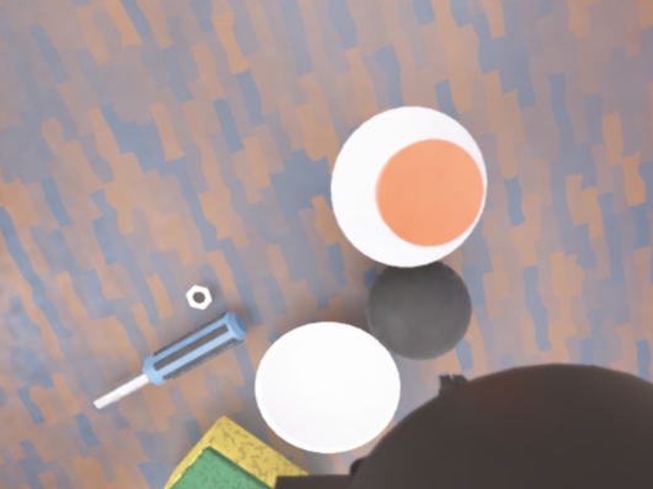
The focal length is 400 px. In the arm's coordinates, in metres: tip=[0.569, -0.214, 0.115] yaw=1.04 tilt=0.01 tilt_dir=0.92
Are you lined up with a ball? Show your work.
Ball: pixel (418, 310)
Going straight down, the gripper lands at: (414, 316)
Offset right in the image ≈ 0.002 m
Offset up in the image ≈ 0.002 m
Image right, in the arm's axes = (cos(yaw), sin(yaw)) = (cos(1.04), sin(1.04)) = (0.506, 0.862)
Image up, in the arm's axes = (-sin(yaw), cos(yaw)) = (-0.862, 0.506)
Move = offset right × image right + offset up × image up = 0.002 × (0.506, 0.862) + 0.002 × (-0.862, 0.506) = (-0.001, 0.003) m
New position = tip + move = (0.569, -0.214) + (-0.001, 0.003) = (0.568, -0.211) m
Distance to move = √((-0.001)² + 0.003²) = 0.003 m
Lined up (within 0.02 m)? 0.003 < 0.02, so yes
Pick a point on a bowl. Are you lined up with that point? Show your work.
Bowl: pixel (327, 387)
Going straight down, the gripper lands at: (414, 316)
Offset right in the image ≈ -0.045 m
Offset up in the image ≈ -0.066 m
Image right, in the arm's axes = (cos(yaw), sin(yaw)) = (cos(1.04), sin(1.04)) = (0.506, 0.862)
Image up, in the arm's axes = (-sin(yaw), cos(yaw)) = (-0.862, 0.506)
Move = offset right × image right + offset up × image up = -0.045 × (0.506, 0.862) + (-0.066) × (-0.862, 0.506) = (0.034, -0.072) m
New position = tip + move = (0.569, -0.214) + (0.034, -0.072) = (0.603, -0.286) m
Distance to move = √(0.034² + (-0.072)²) = 0.080 m
Lined up (within 0.02 m)? 0.080 ≥ 0.02, so no
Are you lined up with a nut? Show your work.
Nut: pixel (196, 300)
Going straight down, the gripper lands at: (414, 316)
Offset right in the image ≈ -0.122 m
Offset up in the image ≈ -0.006 m (as if seen from straight overhead; perspective puts the point's pixel above the landing spot)
Image right, in the arm's axes = (cos(yaw), sin(yaw)) = (cos(1.04), sin(1.04)) = (0.506, 0.862)
Image up, in the arm's axes = (-sin(yaw), cos(yaw)) = (-0.862, 0.506)
Move = offset right × image right + offset up × image up = -0.122 × (0.506, 0.862) + (-0.006) × (-0.862, 0.506) = (-0.057, -0.108) m
New position = tip + move = (0.569, -0.214) + (-0.057, -0.108) = (0.512, -0.322) m
Distance to move = √((-0.057)² + (-0.108)²) = 0.122 m
Lined up (within 0.02 m)? 0.122 ≥ 0.02, so no
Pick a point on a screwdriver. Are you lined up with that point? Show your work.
Screwdriver: pixel (180, 356)
Going straight down, the gripper lands at: (414, 316)
Offset right in the image ≈ -0.129 m
Offset up in the image ≈ -0.034 m
Image right, in the arm's axes = (cos(yaw), sin(yaw)) = (cos(1.04), sin(1.04)) = (0.506, 0.862)
Image up, in the arm's axes = (-sin(yaw), cos(yaw)) = (-0.862, 0.506)
Move = offset right × image right + offset up × image up = -0.129 × (0.506, 0.862) + (-0.034) × (-0.862, 0.506) = (-0.036, -0.128) m
New position = tip + move = (0.569, -0.214) + (-0.036, -0.128) = (0.533, -0.342) m
Distance to move = √((-0.036)² + (-0.128)²) = 0.133 m
Lined up (within 0.02 m)? 0.133 ≥ 0.02, so no
